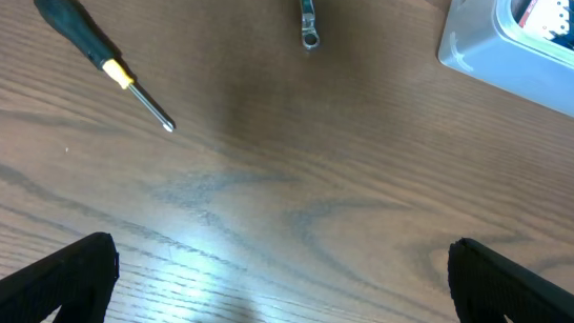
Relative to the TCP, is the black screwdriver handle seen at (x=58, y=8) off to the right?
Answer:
No.
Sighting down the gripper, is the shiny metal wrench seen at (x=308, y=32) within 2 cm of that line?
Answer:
No.
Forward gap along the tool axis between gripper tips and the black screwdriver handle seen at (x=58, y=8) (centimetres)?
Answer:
About 20.7 cm.
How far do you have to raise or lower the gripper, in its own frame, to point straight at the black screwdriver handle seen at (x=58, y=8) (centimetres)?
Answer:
Up 4.3 cm.
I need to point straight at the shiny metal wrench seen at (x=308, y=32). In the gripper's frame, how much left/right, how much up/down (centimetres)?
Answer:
Right 2.2 cm / up 2.1 cm.
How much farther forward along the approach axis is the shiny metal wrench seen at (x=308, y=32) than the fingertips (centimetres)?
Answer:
About 23.2 cm.
